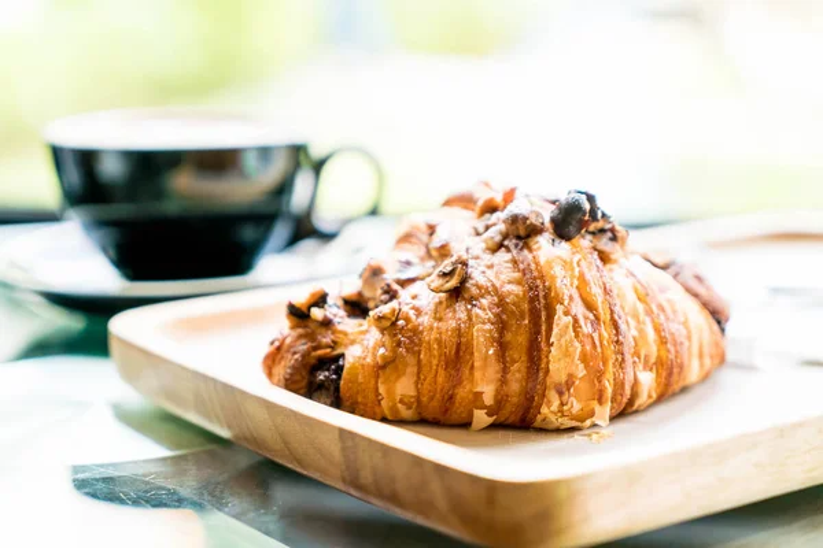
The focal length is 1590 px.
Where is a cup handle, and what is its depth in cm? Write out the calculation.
Pixel: (318, 169)
Edges: (305, 236), (371, 154)
Size in pixels = √((371 - 305)² + (236 - 154)²) = 105 px
Physical size ≈ 4.2 cm
Depth = focal length · physical size / size in pixels = 1590 · 4.2 / 105 = 63.6 cm
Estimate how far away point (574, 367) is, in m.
0.443
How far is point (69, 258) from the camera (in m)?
0.633
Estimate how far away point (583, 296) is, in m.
0.452
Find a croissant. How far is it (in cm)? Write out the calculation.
Pixel: (506, 319)
Edges: (272, 344), (724, 303)
Size in pixels = √((724 - 272)² + (344 - 303)²) = 454 px
Physical size ≈ 13.0 cm
Depth = focal length · physical size / size in pixels = 1590 · 13.0 / 454 = 45.5 cm
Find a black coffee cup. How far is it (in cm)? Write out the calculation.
Pixel: (188, 189)
Edges: (59, 176), (375, 211)
Size in pixels = √((375 - 59)² + (211 - 176)²) = 318 px
Physical size ≈ 11.9 cm
Depth = focal length · physical size / size in pixels = 1590 · 11.9 / 318 = 59.5 cm
